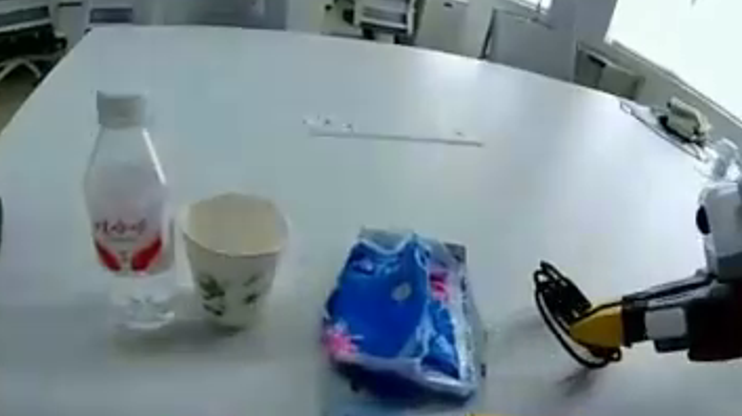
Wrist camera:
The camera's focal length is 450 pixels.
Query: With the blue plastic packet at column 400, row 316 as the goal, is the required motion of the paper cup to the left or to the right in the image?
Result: Right
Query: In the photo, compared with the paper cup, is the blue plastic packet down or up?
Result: Down
